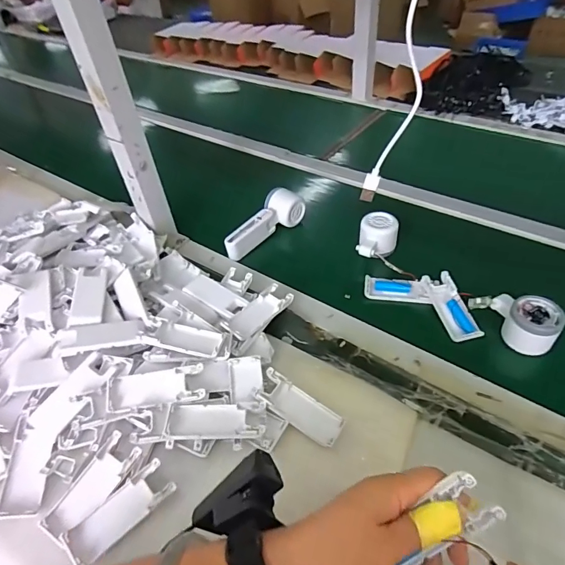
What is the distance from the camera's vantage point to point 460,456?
432mm

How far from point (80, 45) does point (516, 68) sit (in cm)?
109.1

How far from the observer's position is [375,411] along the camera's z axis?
0.46 meters

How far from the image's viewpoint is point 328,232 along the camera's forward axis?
2.411 feet

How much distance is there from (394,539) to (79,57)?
620mm

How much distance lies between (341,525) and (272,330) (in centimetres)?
31.5

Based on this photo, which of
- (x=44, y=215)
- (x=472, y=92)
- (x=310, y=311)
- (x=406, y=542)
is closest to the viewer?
(x=406, y=542)

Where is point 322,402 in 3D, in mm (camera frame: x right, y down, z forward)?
(46, 136, 470)

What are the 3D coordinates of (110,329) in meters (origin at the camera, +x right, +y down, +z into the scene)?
(-0.218, 0.060, 0.525)

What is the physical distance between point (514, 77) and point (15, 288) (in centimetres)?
123.5

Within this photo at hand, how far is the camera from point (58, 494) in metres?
0.42

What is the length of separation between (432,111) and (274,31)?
0.75m

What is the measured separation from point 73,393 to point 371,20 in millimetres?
998

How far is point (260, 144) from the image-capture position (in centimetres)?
96.3

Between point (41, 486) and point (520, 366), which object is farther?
point (520, 366)

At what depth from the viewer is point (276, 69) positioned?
1.27 meters

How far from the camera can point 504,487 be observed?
41.2cm

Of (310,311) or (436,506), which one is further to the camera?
(310,311)

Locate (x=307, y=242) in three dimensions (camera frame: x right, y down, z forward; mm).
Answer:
(45, -72, 744)

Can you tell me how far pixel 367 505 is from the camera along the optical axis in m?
0.28

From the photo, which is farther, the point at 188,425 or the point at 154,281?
the point at 154,281

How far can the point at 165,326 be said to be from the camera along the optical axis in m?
0.52

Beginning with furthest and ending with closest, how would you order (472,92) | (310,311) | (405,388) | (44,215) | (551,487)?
(472,92), (44,215), (310,311), (405,388), (551,487)
